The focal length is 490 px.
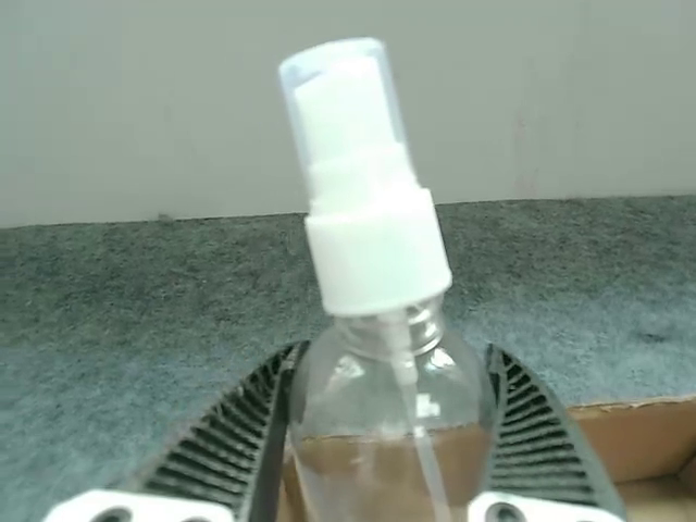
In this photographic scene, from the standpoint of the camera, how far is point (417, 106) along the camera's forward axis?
0.949 ft

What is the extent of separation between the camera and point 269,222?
0.309 metres

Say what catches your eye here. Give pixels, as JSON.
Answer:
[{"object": "clear cap", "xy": [348, 109]}]

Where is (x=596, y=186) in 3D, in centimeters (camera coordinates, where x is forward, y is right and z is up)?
(34.2, 16.4, 5.2)

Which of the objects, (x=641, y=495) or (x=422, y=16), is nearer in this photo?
(x=641, y=495)

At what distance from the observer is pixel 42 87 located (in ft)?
0.838

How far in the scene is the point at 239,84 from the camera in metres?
0.269

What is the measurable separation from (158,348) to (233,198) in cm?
11.7

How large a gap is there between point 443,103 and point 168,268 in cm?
18.4

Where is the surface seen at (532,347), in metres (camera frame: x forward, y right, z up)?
(0.229, 0.080, -0.040)

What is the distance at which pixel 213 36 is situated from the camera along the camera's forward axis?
252 millimetres

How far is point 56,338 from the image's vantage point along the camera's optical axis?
228 mm

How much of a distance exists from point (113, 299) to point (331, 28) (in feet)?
0.588

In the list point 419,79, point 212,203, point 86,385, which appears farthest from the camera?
point 212,203

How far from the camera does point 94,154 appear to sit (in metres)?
0.281

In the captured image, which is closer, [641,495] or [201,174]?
[641,495]

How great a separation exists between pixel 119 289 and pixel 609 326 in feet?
0.816

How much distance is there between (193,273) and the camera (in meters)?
0.267
